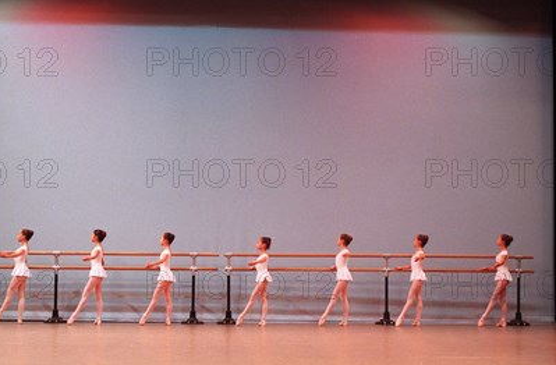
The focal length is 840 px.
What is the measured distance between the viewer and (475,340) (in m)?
8.96

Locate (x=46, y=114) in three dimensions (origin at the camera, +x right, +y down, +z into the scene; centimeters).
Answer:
(-330, -96, 1198)

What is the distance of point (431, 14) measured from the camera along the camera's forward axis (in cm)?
1239

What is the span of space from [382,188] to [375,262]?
1.08 meters

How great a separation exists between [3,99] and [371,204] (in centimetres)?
547

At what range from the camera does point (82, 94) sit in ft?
39.6

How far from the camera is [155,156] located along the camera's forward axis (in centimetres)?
1199

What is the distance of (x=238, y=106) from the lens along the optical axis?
12.1 metres

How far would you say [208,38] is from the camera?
12.2 meters

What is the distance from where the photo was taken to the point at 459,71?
12.3 metres

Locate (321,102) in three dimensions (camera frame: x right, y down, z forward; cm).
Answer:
(63, -116, 1219)

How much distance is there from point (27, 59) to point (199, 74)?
8.09ft

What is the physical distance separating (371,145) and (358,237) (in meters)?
1.35

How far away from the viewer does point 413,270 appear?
1116cm

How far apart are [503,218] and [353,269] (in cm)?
240

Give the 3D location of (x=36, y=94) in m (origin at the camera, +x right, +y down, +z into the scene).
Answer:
(-3.44, -1.26, 12.01)

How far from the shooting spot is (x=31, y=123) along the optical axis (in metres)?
12.0

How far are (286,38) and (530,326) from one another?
5326 mm
